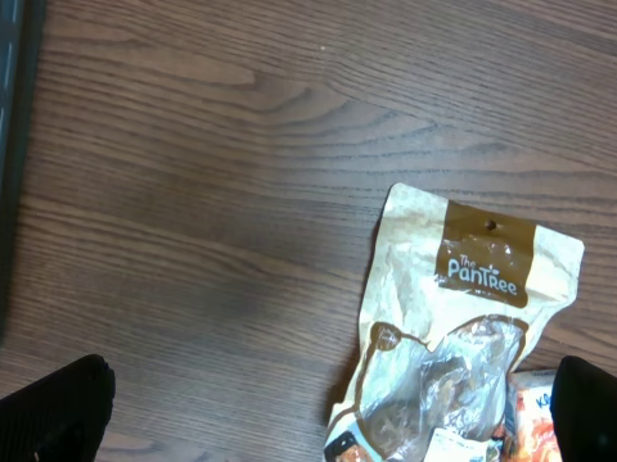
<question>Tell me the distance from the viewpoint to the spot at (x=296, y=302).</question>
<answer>Estimated at 30.9 cm.</answer>
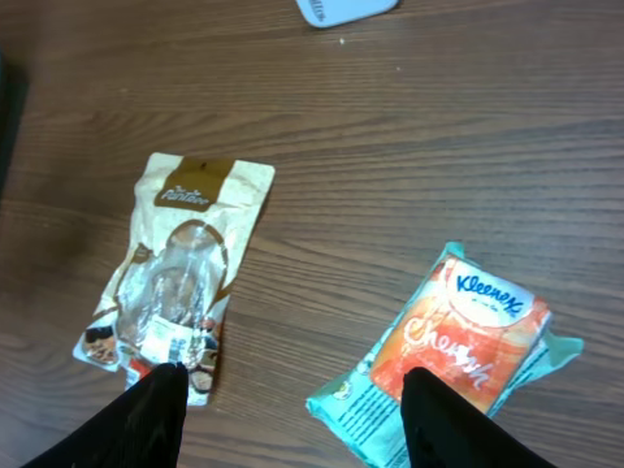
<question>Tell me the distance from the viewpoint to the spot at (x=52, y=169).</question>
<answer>Estimated at 51.4 cm.</answer>
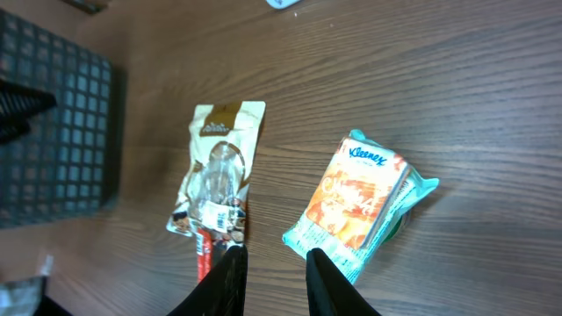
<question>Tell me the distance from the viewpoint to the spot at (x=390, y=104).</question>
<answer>Estimated at 33.0 cm.</answer>
